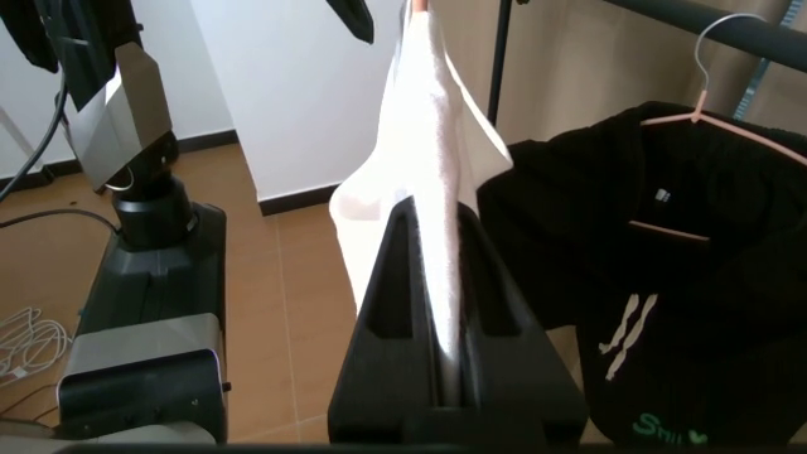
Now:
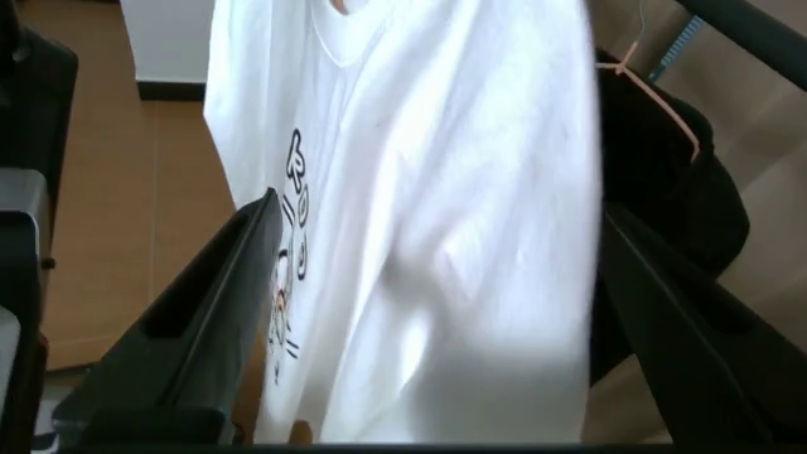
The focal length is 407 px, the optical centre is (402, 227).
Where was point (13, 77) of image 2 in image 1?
[188, 243]
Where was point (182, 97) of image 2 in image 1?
[294, 207]
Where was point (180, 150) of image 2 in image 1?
[300, 253]
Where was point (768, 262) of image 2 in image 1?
out of view
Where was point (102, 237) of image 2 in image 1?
[249, 342]
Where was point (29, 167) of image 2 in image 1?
[206, 311]
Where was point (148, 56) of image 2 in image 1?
[264, 180]
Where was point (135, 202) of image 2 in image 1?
[270, 306]
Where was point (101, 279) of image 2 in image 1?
[252, 380]
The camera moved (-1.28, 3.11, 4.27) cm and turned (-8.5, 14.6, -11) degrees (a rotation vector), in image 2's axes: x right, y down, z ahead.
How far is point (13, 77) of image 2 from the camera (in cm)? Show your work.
Same point in image 1: (188, 243)
Lens distortion: too large to triangulate
Depth by eye ≈ 39.4 cm
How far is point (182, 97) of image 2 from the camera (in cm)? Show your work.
Same point in image 1: (294, 207)
Lens distortion: small
With the camera's turn undone = (294, 207) rotated by (8.5, -14.6, 11) degrees = (182, 106)
Shift in y = 106 - 97 = 9 px, too small to triangulate
Depth by eye ≈ 169.7 cm
